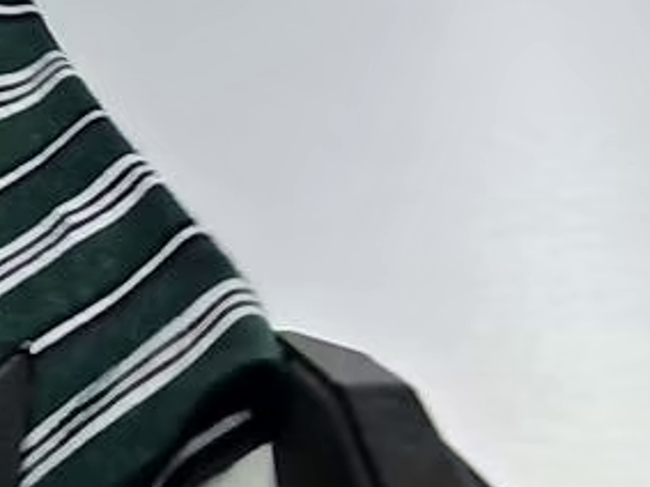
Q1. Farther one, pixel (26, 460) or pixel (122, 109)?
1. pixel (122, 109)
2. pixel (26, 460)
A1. 1

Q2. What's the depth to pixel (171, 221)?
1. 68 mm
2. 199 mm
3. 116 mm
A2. 3

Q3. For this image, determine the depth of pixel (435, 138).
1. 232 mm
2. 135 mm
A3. 2

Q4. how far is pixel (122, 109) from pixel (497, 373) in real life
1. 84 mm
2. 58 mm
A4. 1

